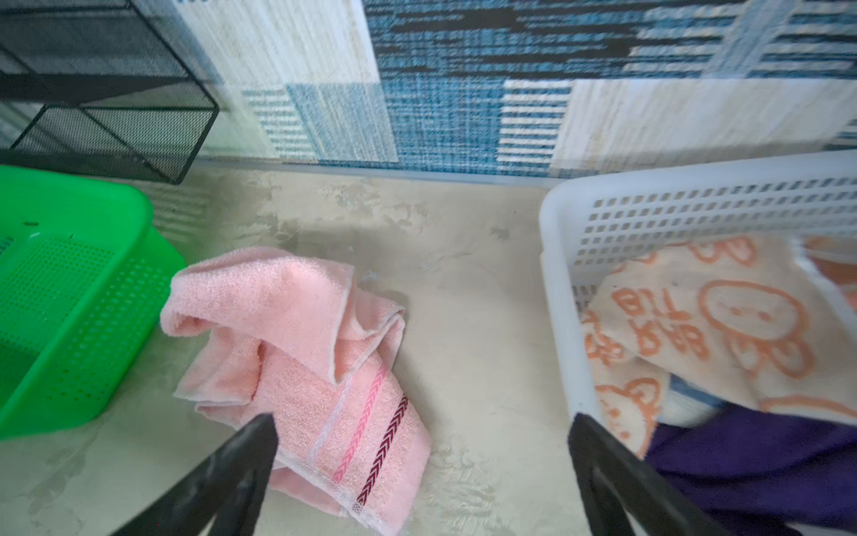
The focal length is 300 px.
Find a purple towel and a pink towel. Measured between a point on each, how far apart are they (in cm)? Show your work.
Purple towel: at (766, 470), depth ≈ 18.4 cm
Pink towel: at (296, 356), depth ≈ 28.0 cm
Offset in the image plane ≈ 33.0 cm
Depth offset = 28.0 - 18.4 = 9.6 cm
Total distance = sqrt(offset in the image plane^2 + depth offset^2) = sqrt(33.0^2 + 9.6^2) = 34.4 cm
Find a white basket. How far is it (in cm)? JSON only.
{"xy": [608, 218], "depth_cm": 26.4}
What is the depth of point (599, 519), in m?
0.08
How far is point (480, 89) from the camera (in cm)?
33.5
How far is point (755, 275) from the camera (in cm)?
20.5
